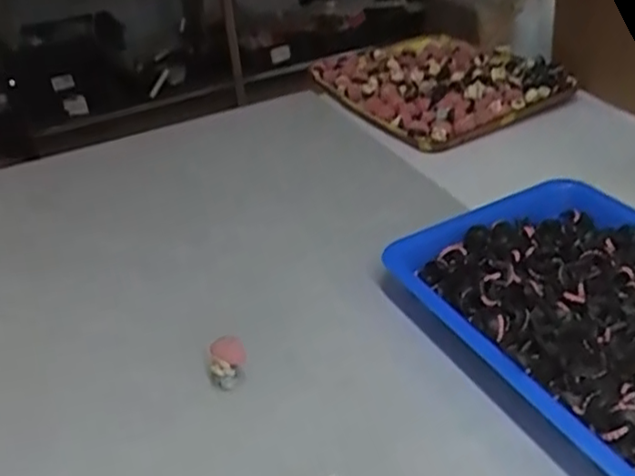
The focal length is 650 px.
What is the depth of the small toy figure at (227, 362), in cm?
36.3
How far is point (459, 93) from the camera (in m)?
0.68
